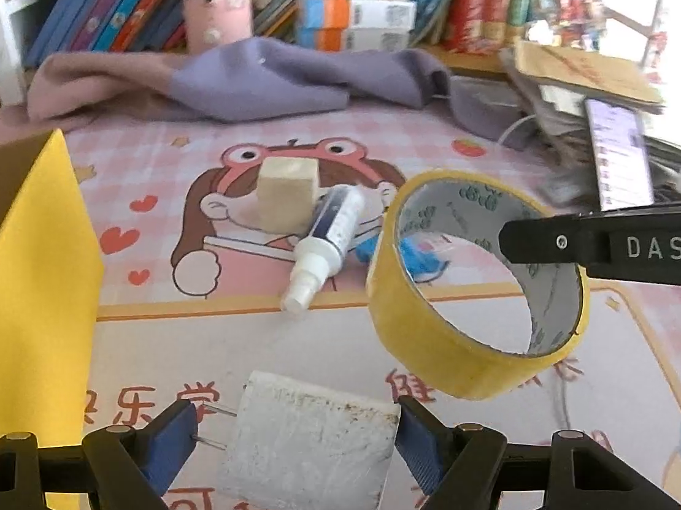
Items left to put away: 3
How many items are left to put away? 3 items
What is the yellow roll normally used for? It is tape, normally used for sealing boxes or sticking things together.
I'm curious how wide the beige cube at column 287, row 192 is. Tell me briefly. About 4.5 cm, judging by the image.
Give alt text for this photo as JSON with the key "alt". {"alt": "A black gripper holding a white two-pronged block over a desk with a cartoon mat and a roll of yellow tape"}
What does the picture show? A black gripper is around a worn white block with two metal prongs, above a desk with a cartoon mat, a roll of tape, a small white tube and a pale cube, with books behind.
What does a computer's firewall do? It filters network traffic to block unwanted connections.
